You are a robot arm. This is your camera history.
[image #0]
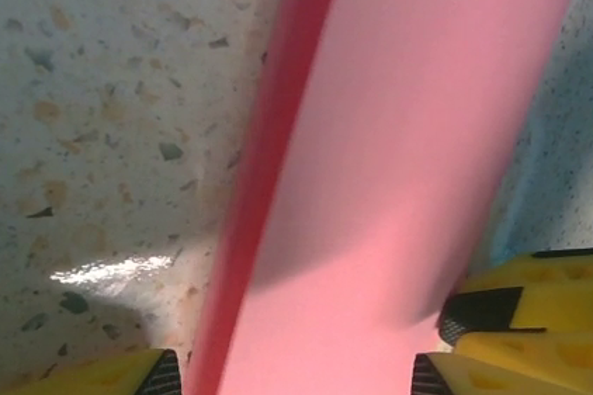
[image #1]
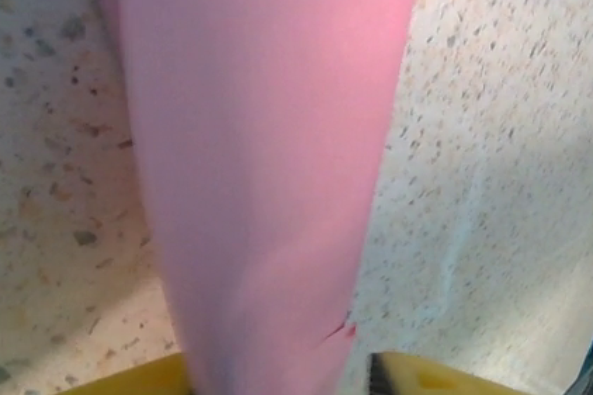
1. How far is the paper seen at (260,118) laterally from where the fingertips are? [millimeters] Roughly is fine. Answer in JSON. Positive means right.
{"right_mm": -7}
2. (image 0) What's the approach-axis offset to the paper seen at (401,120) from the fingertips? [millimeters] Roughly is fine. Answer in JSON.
{"answer_mm": 42}
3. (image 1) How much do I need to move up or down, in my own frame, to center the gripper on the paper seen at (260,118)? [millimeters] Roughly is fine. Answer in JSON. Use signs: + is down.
{"down_mm": -33}
